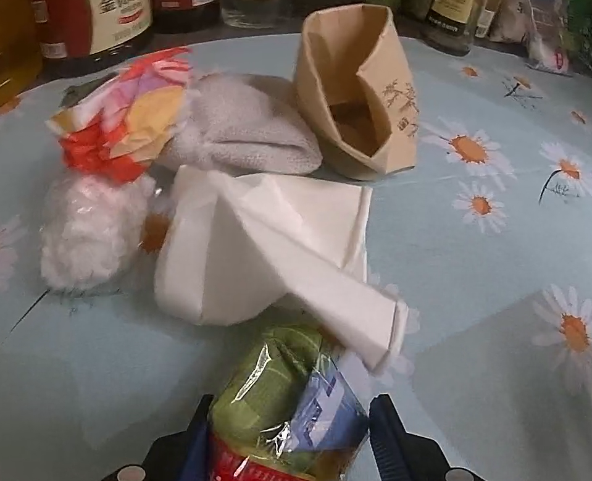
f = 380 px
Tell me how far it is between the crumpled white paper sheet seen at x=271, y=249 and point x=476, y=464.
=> 11.8 cm
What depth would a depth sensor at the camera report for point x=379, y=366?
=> 11.2 cm
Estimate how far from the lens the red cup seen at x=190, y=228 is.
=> not visible
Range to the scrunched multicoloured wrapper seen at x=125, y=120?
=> 11.6 cm
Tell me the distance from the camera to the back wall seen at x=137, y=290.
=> not in the image
